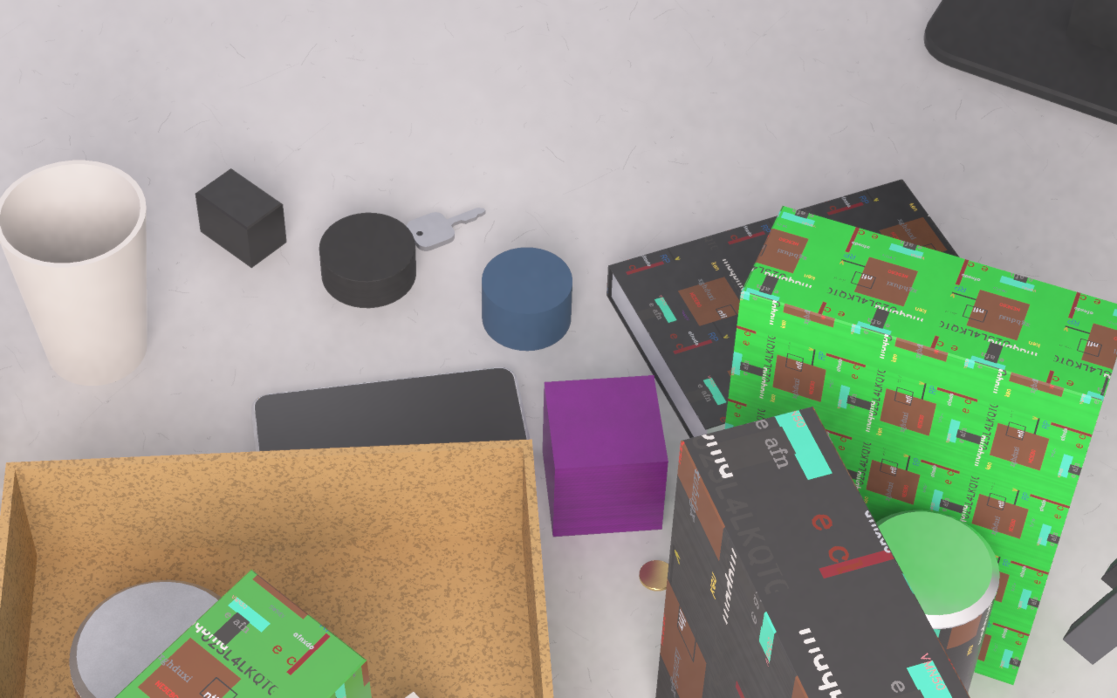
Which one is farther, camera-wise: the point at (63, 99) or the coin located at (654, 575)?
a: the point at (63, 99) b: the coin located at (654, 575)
a: the point at (63, 99)
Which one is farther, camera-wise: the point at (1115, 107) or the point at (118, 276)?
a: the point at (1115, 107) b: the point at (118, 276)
a: the point at (1115, 107)
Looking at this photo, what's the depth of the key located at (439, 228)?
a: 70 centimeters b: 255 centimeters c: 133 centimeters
c: 133 centimeters
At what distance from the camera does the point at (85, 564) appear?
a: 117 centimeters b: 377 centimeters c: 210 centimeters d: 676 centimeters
a: 117 centimeters
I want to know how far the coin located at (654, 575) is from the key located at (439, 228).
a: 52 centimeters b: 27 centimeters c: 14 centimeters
b: 27 centimeters
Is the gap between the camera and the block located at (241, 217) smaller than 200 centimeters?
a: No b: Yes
b: Yes
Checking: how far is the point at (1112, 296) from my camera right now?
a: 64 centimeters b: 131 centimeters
b: 131 centimeters
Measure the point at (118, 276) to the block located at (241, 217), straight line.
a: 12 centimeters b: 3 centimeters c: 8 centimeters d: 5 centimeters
a: 12 centimeters
